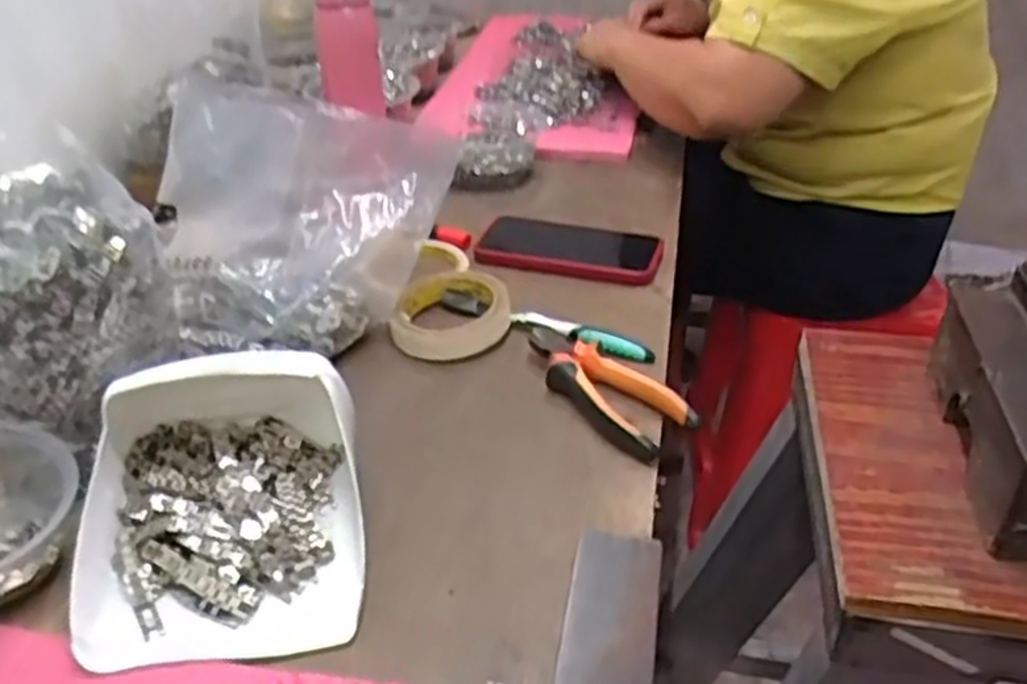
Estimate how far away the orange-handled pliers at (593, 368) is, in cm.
63.5
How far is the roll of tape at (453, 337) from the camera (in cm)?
71.2
